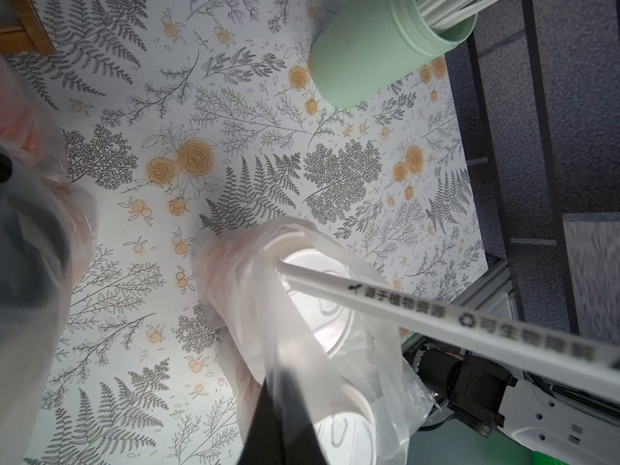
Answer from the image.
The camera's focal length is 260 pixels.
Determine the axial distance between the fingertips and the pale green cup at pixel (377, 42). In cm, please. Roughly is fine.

25 centimetres.

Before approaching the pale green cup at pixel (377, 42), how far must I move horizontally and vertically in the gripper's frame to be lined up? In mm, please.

Right: 100 millimetres; up: 127 millimetres.

